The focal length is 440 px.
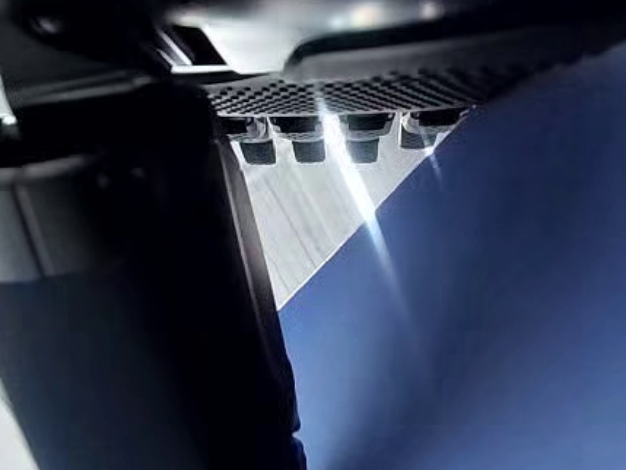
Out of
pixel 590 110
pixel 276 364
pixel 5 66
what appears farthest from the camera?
pixel 590 110

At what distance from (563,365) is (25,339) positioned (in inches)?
4.54

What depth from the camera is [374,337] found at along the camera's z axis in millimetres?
144

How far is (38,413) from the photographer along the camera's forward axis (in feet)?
0.184

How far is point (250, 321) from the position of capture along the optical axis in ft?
0.233

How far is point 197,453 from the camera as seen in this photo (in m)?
0.062

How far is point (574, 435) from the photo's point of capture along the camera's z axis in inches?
4.18

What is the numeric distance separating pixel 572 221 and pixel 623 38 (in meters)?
0.071

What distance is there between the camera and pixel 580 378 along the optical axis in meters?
0.109

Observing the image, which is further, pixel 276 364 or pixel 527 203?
pixel 527 203

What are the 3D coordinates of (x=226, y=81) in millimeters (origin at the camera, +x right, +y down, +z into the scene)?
(-13, -23, 65)

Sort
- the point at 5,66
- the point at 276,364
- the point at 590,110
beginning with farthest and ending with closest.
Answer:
1. the point at 590,110
2. the point at 276,364
3. the point at 5,66

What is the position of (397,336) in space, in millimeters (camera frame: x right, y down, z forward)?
(27, 32, 140)

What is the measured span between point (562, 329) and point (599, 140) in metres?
0.056

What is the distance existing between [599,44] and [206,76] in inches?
2.15

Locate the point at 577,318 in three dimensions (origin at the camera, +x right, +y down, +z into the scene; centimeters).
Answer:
(6.7, 2.1, 11.4)

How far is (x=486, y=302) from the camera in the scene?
128 mm

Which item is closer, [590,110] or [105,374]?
[105,374]

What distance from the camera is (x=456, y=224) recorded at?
0.143m

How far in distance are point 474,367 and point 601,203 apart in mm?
56

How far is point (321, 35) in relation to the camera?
0.055 m

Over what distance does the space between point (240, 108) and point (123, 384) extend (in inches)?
1.96
